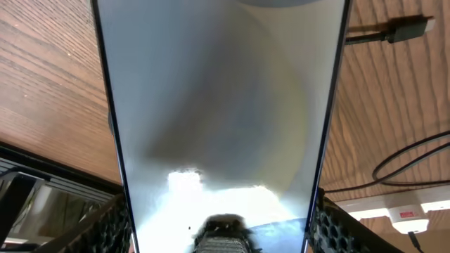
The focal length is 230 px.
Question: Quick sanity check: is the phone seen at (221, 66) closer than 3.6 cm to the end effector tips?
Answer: no

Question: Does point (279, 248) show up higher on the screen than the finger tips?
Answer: no

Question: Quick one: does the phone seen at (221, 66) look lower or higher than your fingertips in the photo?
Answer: higher

